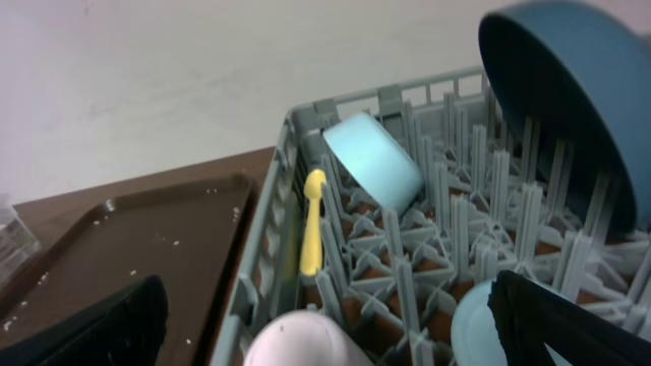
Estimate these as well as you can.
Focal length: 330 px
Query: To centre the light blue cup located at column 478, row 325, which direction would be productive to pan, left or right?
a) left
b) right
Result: b
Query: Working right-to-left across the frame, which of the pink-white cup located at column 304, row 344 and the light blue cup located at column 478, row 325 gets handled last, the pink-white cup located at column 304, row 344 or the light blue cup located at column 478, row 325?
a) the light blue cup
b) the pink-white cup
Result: b
